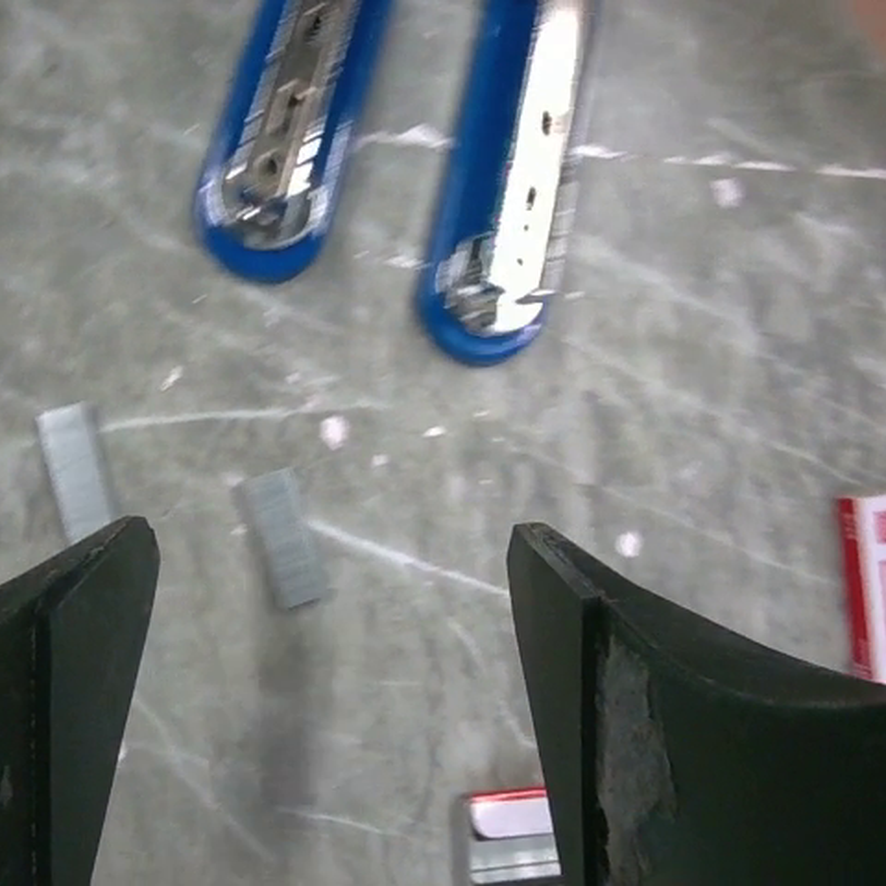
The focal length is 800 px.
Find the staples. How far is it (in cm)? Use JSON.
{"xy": [281, 536], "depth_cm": 22.3}
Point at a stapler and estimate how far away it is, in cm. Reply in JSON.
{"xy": [285, 130], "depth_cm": 19.6}
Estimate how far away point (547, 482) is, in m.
0.235
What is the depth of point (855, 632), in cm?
24.7
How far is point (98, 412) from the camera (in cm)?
21.6
